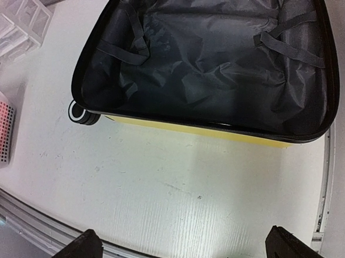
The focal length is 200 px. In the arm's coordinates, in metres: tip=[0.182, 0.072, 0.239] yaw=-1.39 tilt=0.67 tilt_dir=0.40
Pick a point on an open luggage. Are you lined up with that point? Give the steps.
Open luggage: at (206, 65)
Going straight down, the gripper lands at: (209, 198)
Error right in the image ≈ 0.004 m
Error up in the image ≈ 0.237 m
Image right, in the arm's axes = (cos(yaw), sin(yaw)) = (cos(-1.39), sin(-1.39)) = (0.180, -0.984)
Image up, in the arm's axes = (-sin(yaw), cos(yaw)) = (0.984, 0.180)
Move = error right × image right + error up × image up = 0.004 × (0.180, -0.984) + 0.237 × (0.984, 0.180) = (0.234, 0.039) m
Target = tip + move = (0.182, 0.072) + (0.234, 0.039) = (0.416, 0.111) m
Distance to move = √(0.234² + 0.039²) = 0.237 m
Lined up (within 0.02 m)? 0.237 ≥ 0.02, so no
